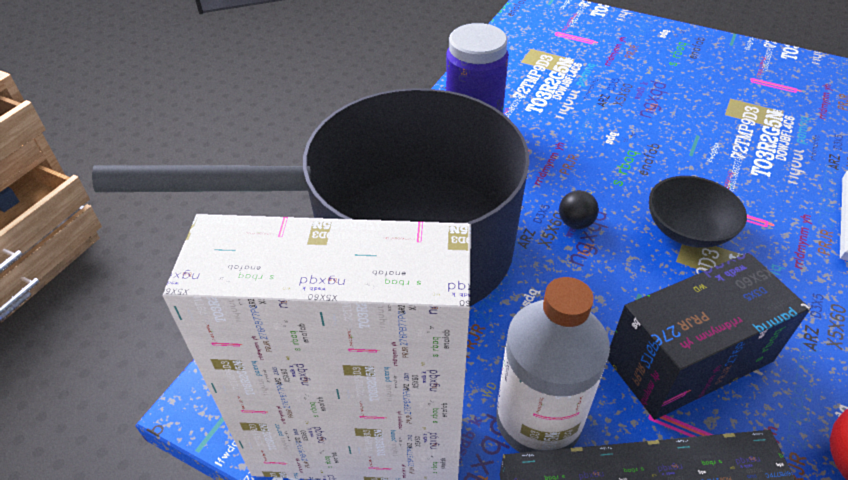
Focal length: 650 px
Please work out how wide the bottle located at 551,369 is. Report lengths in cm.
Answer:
6.6 cm
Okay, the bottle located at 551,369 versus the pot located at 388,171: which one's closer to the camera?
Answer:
The bottle
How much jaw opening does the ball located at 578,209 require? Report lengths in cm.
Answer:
3.8 cm
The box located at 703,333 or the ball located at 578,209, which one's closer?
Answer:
The box
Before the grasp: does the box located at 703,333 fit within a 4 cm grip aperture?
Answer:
No
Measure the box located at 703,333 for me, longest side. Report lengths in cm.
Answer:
14.8 cm
